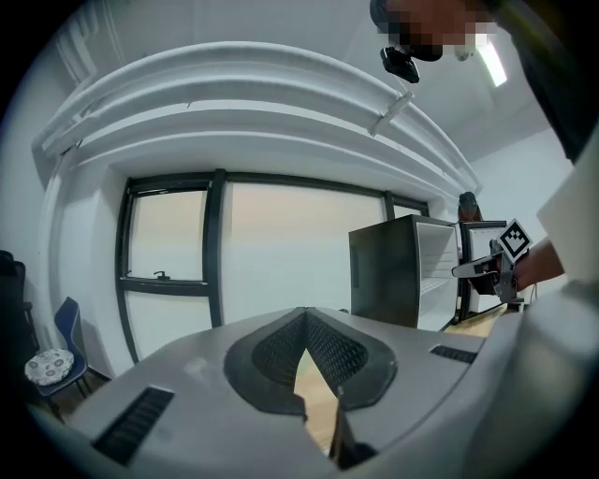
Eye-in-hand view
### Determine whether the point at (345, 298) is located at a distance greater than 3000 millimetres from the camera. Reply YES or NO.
NO

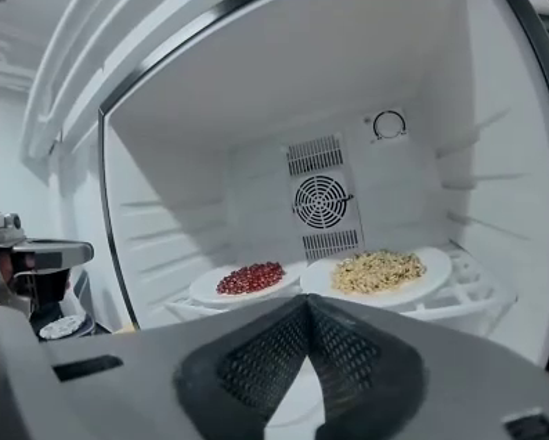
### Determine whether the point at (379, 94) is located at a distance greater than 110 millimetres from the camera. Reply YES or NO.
YES

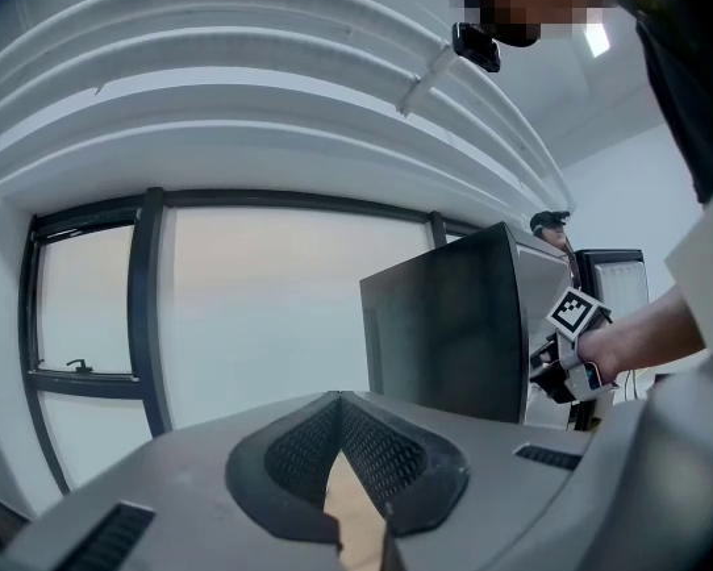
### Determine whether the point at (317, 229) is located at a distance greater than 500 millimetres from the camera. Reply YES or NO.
YES

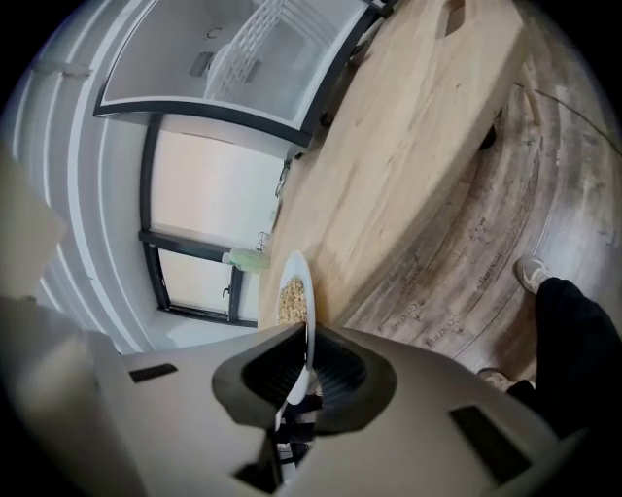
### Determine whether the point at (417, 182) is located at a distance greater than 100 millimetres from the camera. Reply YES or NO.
NO

